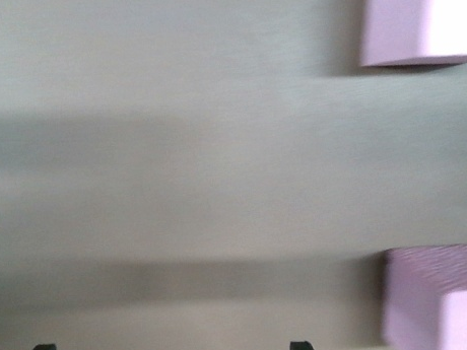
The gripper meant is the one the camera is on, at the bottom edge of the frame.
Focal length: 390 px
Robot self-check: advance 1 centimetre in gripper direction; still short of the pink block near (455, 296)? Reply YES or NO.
YES
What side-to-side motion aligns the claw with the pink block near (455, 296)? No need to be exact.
14 centimetres right to line up with the pink block near (455, 296).
